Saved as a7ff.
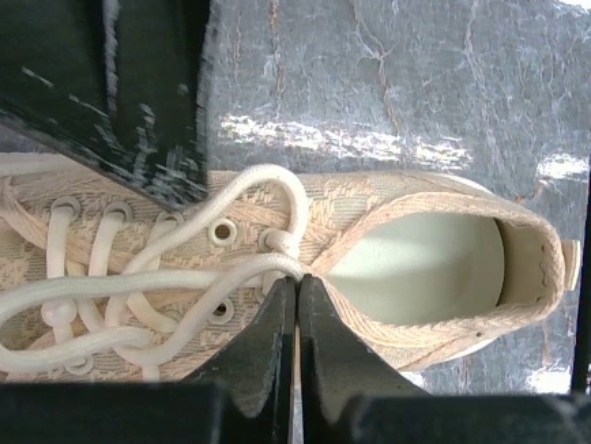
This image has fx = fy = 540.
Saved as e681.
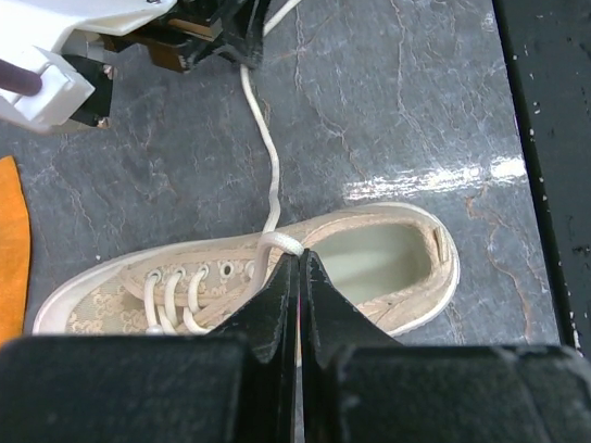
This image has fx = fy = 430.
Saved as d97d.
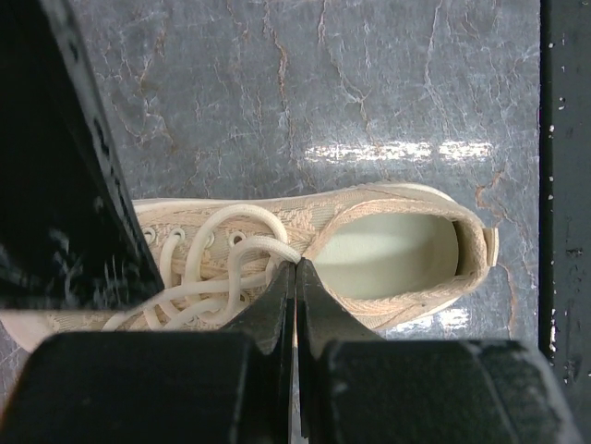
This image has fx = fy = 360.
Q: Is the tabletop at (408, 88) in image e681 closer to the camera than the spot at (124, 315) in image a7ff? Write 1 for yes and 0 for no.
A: 0
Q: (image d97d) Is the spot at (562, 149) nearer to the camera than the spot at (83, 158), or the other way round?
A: spot at (83, 158)
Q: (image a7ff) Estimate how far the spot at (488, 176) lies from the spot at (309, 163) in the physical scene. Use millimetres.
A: 87
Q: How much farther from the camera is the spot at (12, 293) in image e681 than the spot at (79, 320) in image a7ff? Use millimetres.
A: 132
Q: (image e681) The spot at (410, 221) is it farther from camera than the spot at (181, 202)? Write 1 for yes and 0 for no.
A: 0
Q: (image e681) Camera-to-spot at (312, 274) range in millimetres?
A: 121
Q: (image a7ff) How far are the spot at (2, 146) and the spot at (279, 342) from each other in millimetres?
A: 162
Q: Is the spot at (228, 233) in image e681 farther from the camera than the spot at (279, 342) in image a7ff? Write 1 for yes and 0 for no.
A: 1
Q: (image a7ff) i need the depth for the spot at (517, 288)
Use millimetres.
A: 184
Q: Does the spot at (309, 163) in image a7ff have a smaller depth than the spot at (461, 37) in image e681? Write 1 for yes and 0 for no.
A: 1
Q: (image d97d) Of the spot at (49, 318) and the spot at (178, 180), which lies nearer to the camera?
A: spot at (49, 318)
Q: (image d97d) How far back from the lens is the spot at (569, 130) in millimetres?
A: 230
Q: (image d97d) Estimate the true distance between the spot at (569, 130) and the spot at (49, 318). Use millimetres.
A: 318
